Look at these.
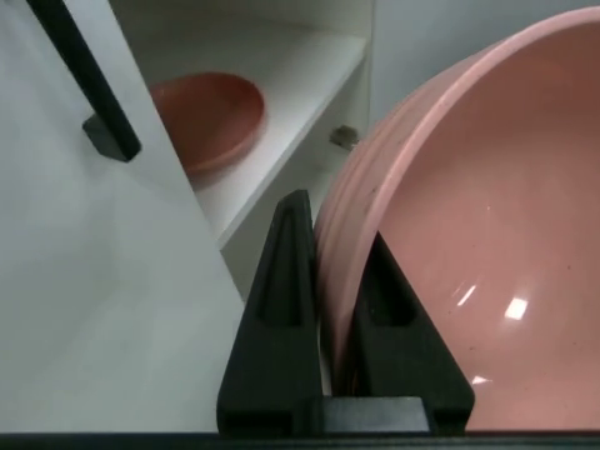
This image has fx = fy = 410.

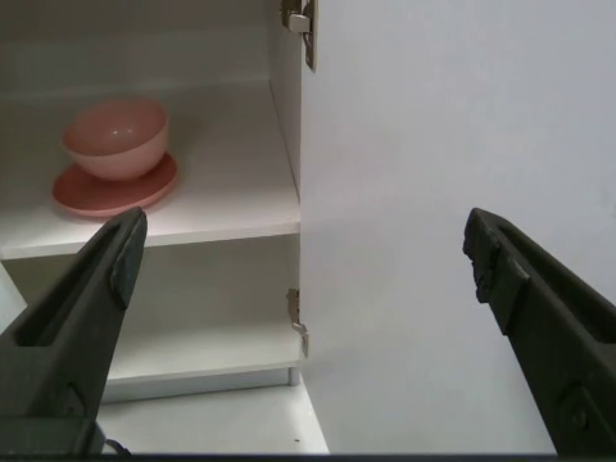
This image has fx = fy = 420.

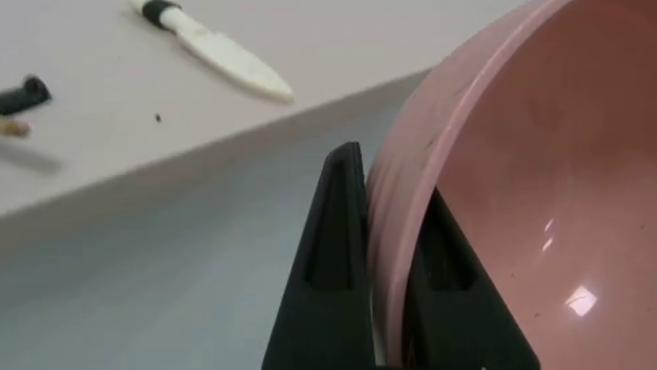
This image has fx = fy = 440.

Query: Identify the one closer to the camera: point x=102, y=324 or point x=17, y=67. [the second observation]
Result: Point x=102, y=324.
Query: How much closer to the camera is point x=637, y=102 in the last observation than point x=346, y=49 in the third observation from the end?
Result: 40.1 cm.
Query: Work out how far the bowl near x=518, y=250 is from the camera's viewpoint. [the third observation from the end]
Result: 17.6 cm.
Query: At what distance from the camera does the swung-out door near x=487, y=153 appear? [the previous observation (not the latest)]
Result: 19.3 cm.
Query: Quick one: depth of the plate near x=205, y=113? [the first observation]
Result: 46.1 cm.
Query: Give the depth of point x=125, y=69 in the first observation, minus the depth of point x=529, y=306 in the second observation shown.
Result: 11.3 cm.
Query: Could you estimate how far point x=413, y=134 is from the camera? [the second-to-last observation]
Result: 24.3 cm.
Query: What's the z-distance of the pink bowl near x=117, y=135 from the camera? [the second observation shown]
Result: 59.0 cm.
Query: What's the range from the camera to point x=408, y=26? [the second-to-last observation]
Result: 22.5 cm.
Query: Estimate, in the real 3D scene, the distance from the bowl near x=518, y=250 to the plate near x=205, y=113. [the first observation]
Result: 37.6 cm.
